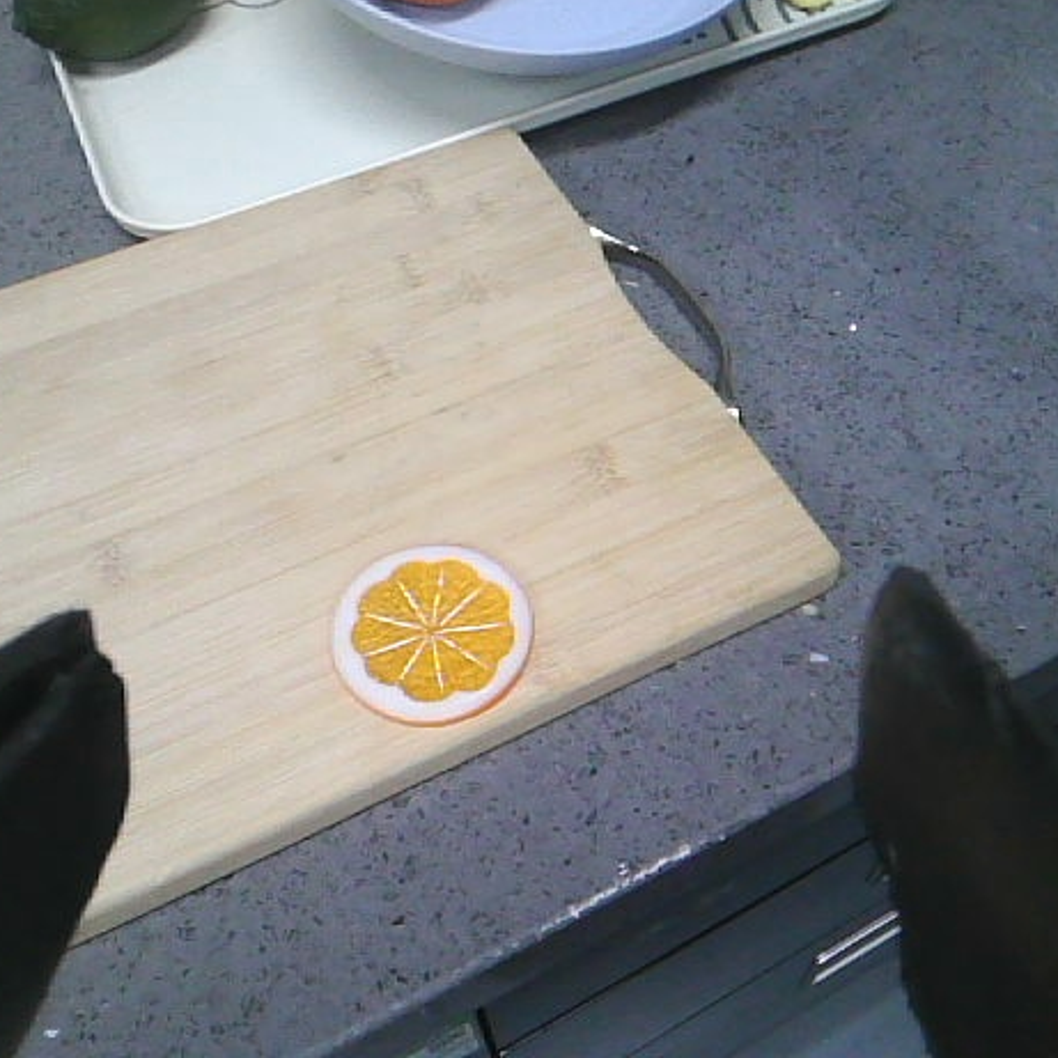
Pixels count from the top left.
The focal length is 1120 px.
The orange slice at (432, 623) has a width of 5.8 cm.
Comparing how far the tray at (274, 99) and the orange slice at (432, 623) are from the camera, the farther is the tray.
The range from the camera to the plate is 53.9 cm.
